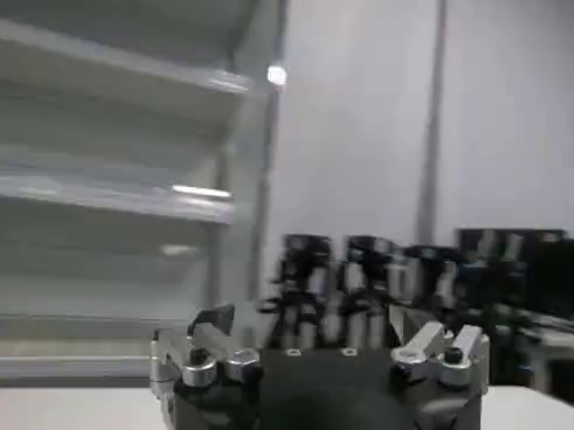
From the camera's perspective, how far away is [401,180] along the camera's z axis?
1.919 metres

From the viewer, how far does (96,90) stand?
1.145m

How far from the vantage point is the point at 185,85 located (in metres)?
1.035

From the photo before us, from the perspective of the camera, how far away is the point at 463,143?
206.6 centimetres

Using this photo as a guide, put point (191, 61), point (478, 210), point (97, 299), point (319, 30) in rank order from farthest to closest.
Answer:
1. point (478, 210)
2. point (319, 30)
3. point (191, 61)
4. point (97, 299)

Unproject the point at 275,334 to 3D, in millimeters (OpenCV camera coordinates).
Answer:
(-37, 378, 1211)

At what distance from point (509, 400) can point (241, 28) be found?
1.314 meters

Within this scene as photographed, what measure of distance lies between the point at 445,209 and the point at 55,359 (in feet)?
5.929

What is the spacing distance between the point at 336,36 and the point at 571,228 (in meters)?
1.802

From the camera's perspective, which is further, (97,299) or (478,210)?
(478,210)

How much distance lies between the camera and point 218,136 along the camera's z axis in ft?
4.531

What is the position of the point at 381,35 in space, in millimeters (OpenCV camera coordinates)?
(471, -894, 1921)

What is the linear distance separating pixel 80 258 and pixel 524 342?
1494 millimetres

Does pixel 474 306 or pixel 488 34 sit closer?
pixel 474 306

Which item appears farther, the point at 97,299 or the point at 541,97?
the point at 541,97

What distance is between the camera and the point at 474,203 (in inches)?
81.28

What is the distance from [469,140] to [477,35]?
24.03 inches

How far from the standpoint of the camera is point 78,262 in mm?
1158

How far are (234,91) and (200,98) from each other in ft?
0.417

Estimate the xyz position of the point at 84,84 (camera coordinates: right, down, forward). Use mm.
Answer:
(-578, -372, 1105)

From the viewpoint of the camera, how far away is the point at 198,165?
1.357m

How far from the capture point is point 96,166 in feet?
4.044

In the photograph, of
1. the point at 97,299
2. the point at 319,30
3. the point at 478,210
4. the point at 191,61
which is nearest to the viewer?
the point at 97,299
